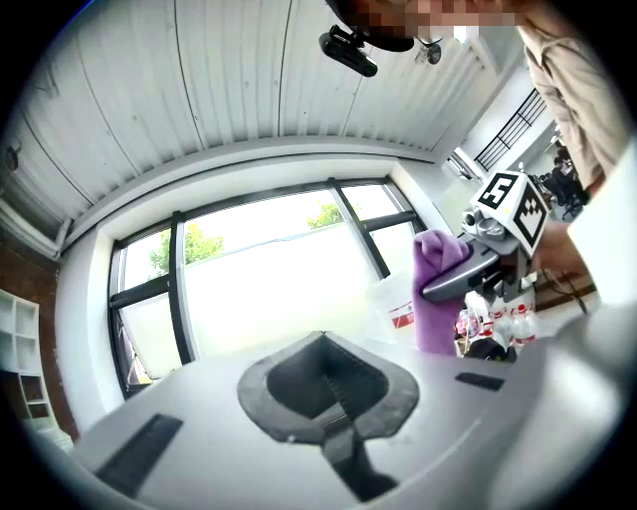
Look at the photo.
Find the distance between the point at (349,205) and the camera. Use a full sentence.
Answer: The point at (349,205) has a depth from the camera of 1486 millimetres.
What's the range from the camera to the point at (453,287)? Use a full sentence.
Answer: From where the picture was taken, the point at (453,287) is about 138 millimetres away.
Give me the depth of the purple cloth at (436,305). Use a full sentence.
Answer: From the lens, the purple cloth at (436,305) is about 164 millimetres away.
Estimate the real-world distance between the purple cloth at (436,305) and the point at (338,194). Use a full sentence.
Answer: Between the purple cloth at (436,305) and the point at (338,194), the distance is 1529 millimetres.
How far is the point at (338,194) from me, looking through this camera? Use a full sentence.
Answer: Looking through the camera, the point at (338,194) is about 1522 millimetres away.
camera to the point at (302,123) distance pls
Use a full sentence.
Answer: By my estimate, the point at (302,123) is 1182 millimetres from the camera.
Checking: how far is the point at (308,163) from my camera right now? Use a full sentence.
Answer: The image puts the point at (308,163) at a depth of 1339 millimetres.
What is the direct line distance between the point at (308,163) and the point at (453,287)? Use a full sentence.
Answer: Going straight from the point at (308,163) to the point at (453,287) covers 1541 millimetres.
